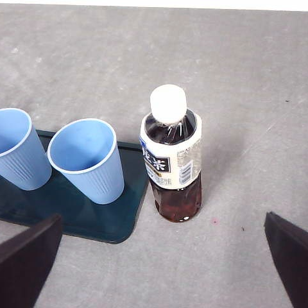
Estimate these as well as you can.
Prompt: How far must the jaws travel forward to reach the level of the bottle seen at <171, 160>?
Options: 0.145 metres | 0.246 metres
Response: 0.145 metres

